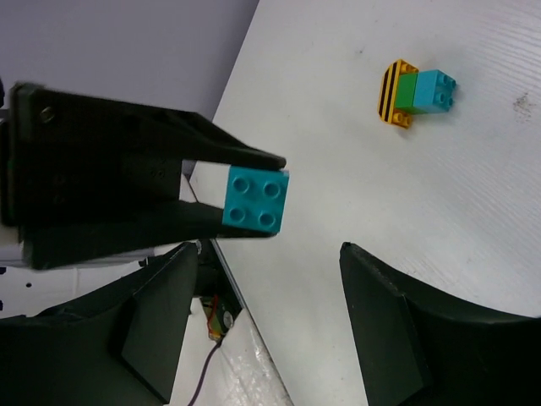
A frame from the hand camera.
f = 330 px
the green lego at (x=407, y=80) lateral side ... right
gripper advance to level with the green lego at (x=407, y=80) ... 21 centimetres
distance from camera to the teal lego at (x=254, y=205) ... 17 centimetres
